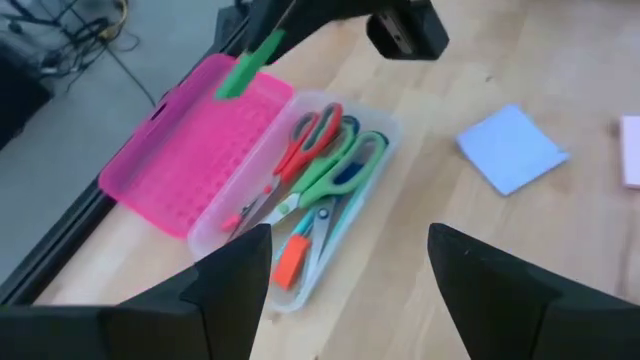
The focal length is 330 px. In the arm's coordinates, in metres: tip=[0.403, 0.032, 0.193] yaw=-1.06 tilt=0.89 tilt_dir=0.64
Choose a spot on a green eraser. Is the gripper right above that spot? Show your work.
Green eraser: pixel (252, 61)
Where the gripper would land: (370, 320)
Gap right in the image ~ -0.048 m
Gap up in the image ~ 0.100 m
Image right, in the arm's axes = (cos(yaw), sin(yaw)) = (cos(-1.06), sin(-1.06)) = (0.489, -0.872)
Image up, in the arm's axes = (-sin(yaw), cos(yaw)) = (0.872, 0.489)
Move = gap right * image right + gap up * image up = -0.048 * (0.489, -0.872) + 0.100 * (0.872, 0.489) = (0.064, 0.091) m
Goal = tip + move = (0.403, 0.032) + (0.064, 0.091) = (0.467, 0.123) m
Length of the move = sqrt(0.064**2 + 0.091**2) = 0.111 m
Lined up (within 0.02 m)? 0.111 >= 0.02, so no
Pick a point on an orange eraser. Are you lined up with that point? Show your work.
Orange eraser: pixel (294, 254)
Where the gripper would land: (370, 320)
Gap right in the image ~ -0.065 m
Gap up in the image ~ 0.056 m
Image right, in the arm's axes = (cos(yaw), sin(yaw)) = (cos(-1.06), sin(-1.06)) = (0.489, -0.872)
Image up, in the arm's axes = (-sin(yaw), cos(yaw)) = (0.872, 0.489)
Move = gap right * image right + gap up * image up = -0.065 * (0.489, -0.872) + 0.056 * (0.872, 0.489) = (0.017, 0.084) m
Goal = tip + move = (0.403, 0.032) + (0.017, 0.084) = (0.420, 0.116) m
Length of the move = sqrt(0.017**2 + 0.084**2) = 0.086 m
Lined up (within 0.02 m)? 0.086 >= 0.02, so no
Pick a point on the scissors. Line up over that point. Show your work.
Scissors: pixel (323, 181)
Where the gripper would land: (370, 320)
Gap right in the image ~ -0.035 m
Gap up in the image ~ 0.121 m
Image right, in the arm's axes = (cos(yaw), sin(yaw)) = (cos(-1.06), sin(-1.06)) = (0.489, -0.872)
Image up, in the arm's axes = (-sin(yaw), cos(yaw)) = (0.872, 0.489)
Move = gap right * image right + gap up * image up = -0.035 * (0.489, -0.872) + 0.121 * (0.872, 0.489) = (0.088, 0.090) m
Goal = tip + move = (0.403, 0.032) + (0.088, 0.090) = (0.491, 0.122) m
Length of the move = sqrt(0.088**2 + 0.090**2) = 0.126 m
Lined up before the move (within 0.02 m)? 0.126 >= 0.02, so no
